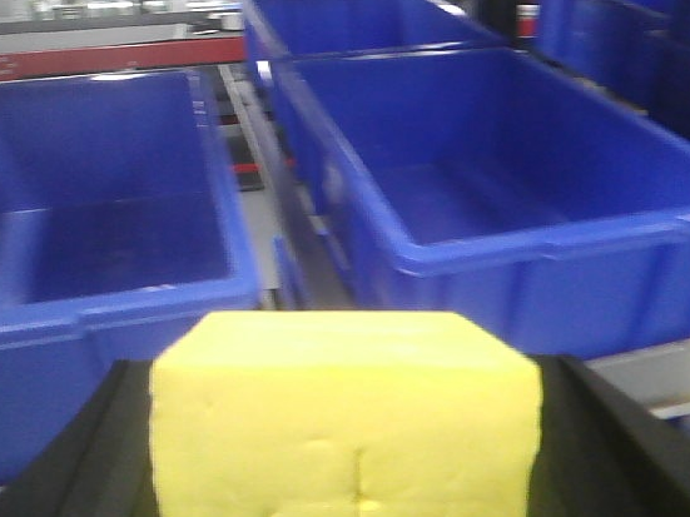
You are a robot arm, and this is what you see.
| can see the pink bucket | N. |
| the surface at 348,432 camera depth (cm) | 8.2 |
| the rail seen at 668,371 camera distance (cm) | 63.4 |
